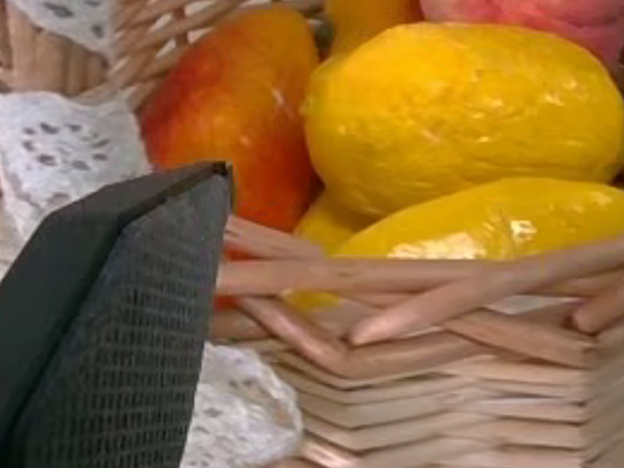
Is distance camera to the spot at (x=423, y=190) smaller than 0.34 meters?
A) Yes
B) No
A

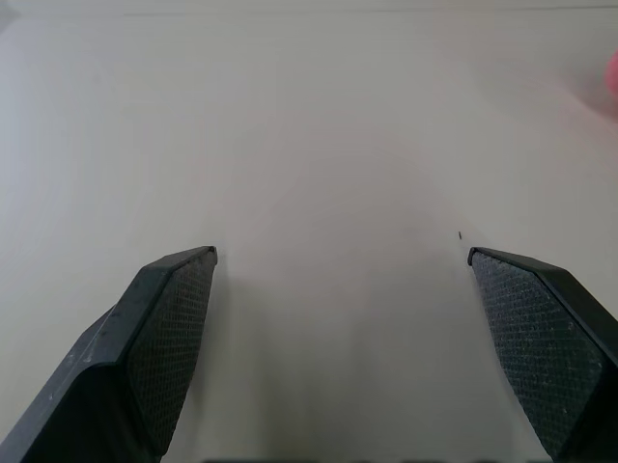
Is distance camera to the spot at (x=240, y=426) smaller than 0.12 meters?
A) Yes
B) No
A

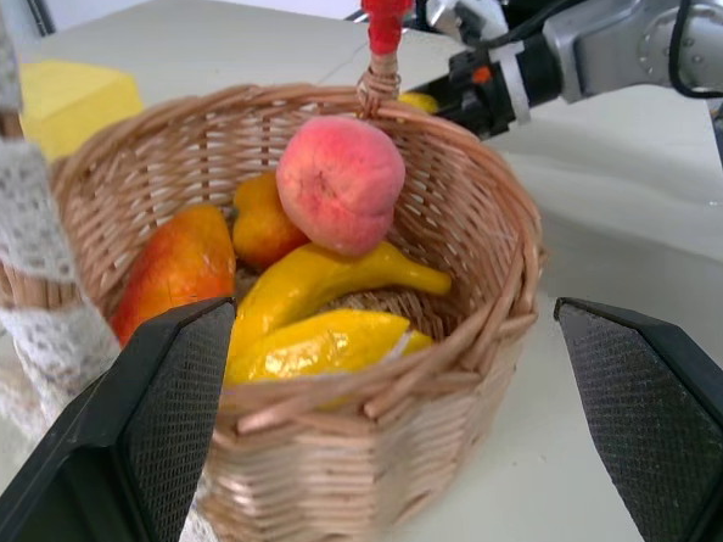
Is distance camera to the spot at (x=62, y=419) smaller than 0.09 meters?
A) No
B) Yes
B

